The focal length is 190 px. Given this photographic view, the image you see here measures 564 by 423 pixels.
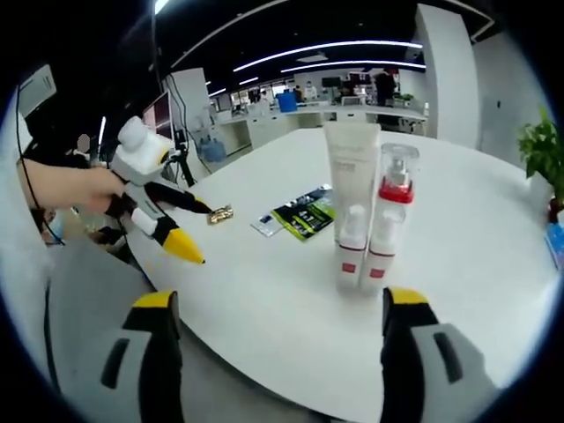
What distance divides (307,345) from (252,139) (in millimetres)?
3123

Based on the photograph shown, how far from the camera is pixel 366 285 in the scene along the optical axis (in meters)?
0.184

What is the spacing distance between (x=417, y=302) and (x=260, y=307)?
0.189 meters

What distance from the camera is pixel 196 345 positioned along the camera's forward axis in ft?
0.558

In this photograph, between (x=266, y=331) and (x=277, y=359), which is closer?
(x=277, y=359)

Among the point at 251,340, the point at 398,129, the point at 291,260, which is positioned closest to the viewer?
the point at 251,340

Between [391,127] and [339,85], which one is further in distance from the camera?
[339,85]

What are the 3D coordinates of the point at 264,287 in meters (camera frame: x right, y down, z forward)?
(-0.021, 0.106, 0.239)

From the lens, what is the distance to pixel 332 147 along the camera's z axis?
179 millimetres

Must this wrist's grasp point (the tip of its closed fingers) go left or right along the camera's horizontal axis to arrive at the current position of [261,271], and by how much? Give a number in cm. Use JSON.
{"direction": "left", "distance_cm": 4.0}

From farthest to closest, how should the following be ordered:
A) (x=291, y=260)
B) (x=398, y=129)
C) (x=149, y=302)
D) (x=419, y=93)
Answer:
1. (x=419, y=93)
2. (x=398, y=129)
3. (x=291, y=260)
4. (x=149, y=302)

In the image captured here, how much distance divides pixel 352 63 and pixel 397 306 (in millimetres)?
5559

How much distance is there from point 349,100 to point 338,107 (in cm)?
52.0

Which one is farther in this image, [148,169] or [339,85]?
[339,85]

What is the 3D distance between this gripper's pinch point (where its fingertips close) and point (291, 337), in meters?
0.099

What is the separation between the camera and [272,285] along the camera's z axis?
24.1 cm

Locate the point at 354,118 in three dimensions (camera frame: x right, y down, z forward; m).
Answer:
(0.930, -1.152, 1.980)

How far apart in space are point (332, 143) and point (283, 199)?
0.838ft

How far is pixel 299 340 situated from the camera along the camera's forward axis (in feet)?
0.553

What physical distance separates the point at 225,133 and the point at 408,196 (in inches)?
147.24

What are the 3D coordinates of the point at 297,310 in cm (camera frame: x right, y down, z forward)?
(2.1, 12.2, 20.2)

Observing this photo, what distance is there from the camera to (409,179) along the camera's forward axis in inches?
5.66

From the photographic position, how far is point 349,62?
3.500m

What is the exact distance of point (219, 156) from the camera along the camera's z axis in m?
3.293

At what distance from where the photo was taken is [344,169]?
18.2 cm

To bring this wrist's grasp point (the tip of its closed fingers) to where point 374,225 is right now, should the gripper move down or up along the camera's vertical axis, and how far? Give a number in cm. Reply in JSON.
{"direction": "up", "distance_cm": 4.2}

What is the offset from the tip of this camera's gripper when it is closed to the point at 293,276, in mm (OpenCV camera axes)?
(6, 37, 120)
